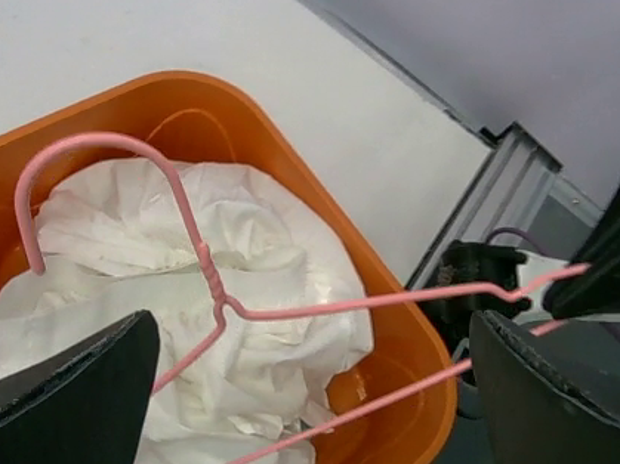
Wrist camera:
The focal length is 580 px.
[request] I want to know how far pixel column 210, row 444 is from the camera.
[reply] It's about 41.3 cm away.
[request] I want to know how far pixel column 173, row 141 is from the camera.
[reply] It's about 57.0 cm away.
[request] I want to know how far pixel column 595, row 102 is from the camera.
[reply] It's about 71.8 cm away.
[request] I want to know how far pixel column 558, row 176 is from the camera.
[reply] It's about 81.5 cm away.
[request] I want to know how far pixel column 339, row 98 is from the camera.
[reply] It's about 76.0 cm away.
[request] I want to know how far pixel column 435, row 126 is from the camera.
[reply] It's about 78.9 cm away.
